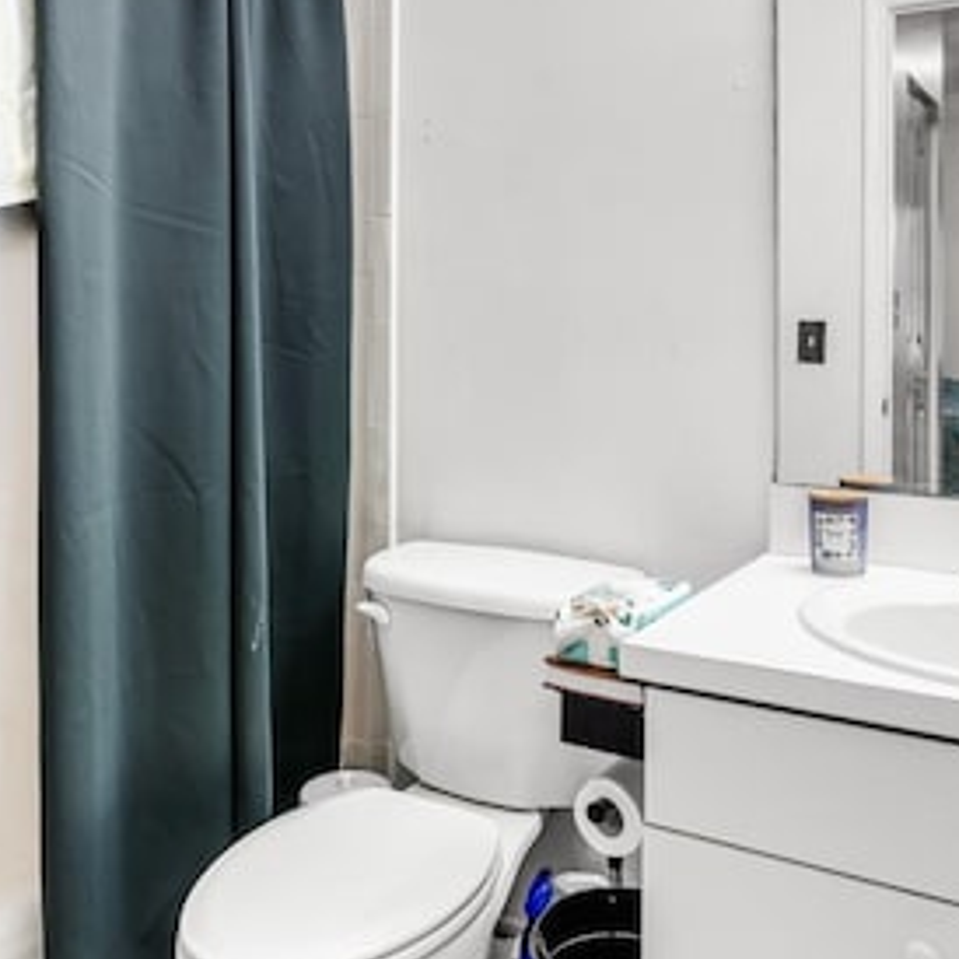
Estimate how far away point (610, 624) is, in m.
1.368
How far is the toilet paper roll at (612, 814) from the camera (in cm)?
142.6
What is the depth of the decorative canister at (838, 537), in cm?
143.7
